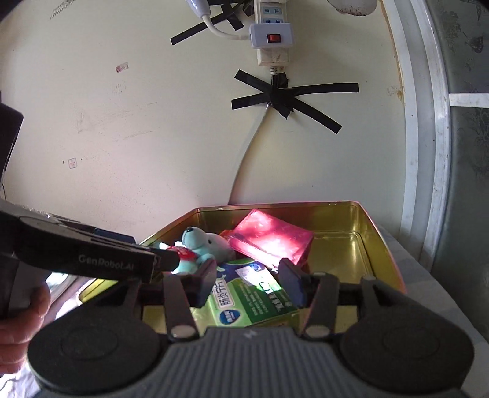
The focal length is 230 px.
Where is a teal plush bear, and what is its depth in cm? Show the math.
Location: (206, 246)
Endpoints: (176, 249), (233, 251)
Apparent span = √((233 − 176)² + (251 − 249)²) = 57 px
Actual span ≈ 7.9 cm
Distance from the camera = focal length × actual span / apparent span = 230 × 7.9 / 57 = 31.9 cm
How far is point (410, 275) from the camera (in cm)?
23.7
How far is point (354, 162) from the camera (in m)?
0.387
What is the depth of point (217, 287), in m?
0.246
